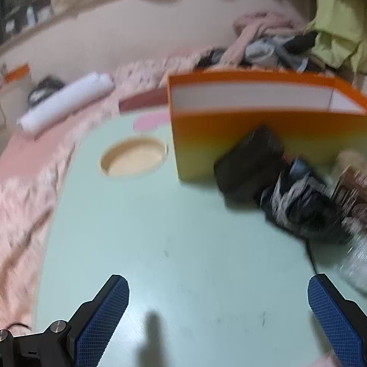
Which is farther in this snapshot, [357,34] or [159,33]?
[159,33]

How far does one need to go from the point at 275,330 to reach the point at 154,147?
0.228 metres

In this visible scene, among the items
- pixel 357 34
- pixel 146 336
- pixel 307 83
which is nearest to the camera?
pixel 146 336

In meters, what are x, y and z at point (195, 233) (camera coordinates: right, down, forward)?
(0.009, 0.037, 0.170)

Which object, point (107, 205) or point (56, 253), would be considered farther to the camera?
point (107, 205)

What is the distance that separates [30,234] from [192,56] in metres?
1.089

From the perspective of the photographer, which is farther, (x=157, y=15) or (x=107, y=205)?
(x=157, y=15)

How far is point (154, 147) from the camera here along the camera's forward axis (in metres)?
0.277

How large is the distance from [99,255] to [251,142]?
0.143m

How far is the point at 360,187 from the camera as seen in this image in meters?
0.134

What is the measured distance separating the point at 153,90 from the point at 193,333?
429mm

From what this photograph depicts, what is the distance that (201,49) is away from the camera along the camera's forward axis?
111.7 cm

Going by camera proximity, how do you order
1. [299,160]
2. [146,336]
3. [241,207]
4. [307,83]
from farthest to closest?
[307,83] > [241,207] > [299,160] > [146,336]

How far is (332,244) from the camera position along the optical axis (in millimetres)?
144

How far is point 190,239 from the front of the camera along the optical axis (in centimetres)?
16.6

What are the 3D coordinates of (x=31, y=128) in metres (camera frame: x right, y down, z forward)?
(-0.719, -0.276, 0.907)

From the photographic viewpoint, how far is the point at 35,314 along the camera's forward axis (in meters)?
0.130

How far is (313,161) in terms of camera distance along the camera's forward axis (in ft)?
0.674

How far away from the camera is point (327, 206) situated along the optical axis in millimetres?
122

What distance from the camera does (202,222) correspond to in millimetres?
176

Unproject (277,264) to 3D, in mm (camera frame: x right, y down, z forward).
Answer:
(63, 54, 141)

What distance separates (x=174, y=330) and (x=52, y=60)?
1.604m

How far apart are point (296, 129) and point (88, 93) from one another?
1.145m
